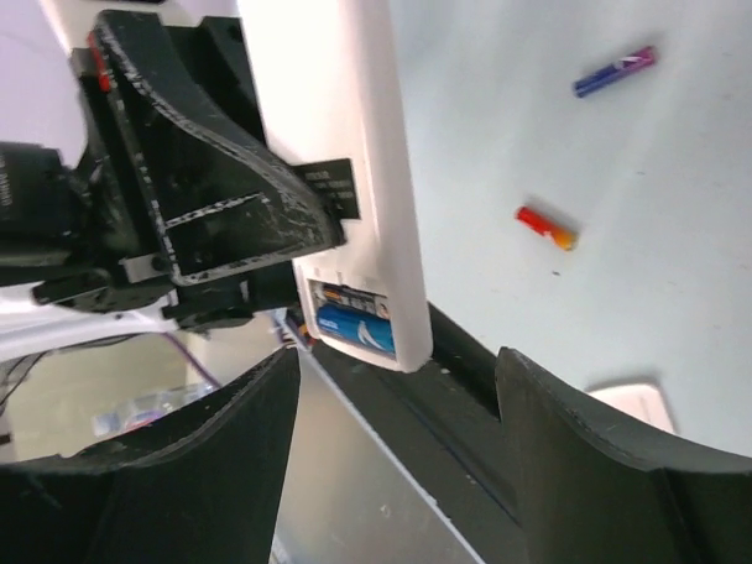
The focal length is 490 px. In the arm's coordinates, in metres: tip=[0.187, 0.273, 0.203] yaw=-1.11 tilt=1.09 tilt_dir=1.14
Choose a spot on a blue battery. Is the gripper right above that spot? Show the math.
Blue battery: at (360, 333)
Going straight down, the gripper lands at: (397, 354)
Gap right in the image ≈ -0.010 m
Gap up in the image ≈ 0.006 m
Image right, in the arm's axes = (cos(yaw), sin(yaw)) = (cos(-1.11), sin(-1.11)) = (0.445, -0.896)
Image up, in the arm's axes = (-sin(yaw), cos(yaw)) = (0.896, 0.445)
Move = gap right × image right + gap up × image up = -0.010 × (0.445, -0.896) + 0.006 × (0.896, 0.445) = (0.001, 0.012) m
New position = tip + move = (0.187, 0.273) + (0.001, 0.012) = (0.188, 0.285) m
Distance to move = √(0.001² + 0.012²) = 0.012 m
Lined up (within 0.02 m)? 0.012 < 0.02, so yes
